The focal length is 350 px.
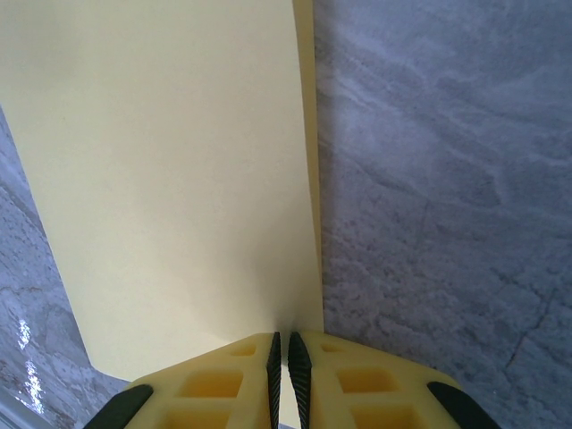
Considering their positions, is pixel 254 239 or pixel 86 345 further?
pixel 86 345

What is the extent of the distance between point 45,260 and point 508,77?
0.150m

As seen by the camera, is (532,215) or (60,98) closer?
(532,215)

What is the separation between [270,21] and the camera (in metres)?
0.066

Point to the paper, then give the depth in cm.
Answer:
(170, 179), 8.9 cm

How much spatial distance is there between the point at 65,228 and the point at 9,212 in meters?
0.031

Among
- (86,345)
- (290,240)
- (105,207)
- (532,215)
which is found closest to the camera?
(532,215)

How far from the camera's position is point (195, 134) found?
82mm

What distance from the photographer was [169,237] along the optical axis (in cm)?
9.7

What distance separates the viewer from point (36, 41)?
9.2cm

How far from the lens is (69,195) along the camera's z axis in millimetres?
108

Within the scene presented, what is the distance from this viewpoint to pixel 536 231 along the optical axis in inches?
2.41

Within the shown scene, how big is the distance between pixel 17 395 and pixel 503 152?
0.784 ft

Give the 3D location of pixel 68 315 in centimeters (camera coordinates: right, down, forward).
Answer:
(-8.5, 3.9, 13.4)

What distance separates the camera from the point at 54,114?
3.88 inches

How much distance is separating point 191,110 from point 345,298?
0.056 meters

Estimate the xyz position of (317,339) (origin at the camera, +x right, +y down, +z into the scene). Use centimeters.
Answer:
(0.7, 2.9, 8.2)

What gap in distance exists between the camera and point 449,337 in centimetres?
7.4
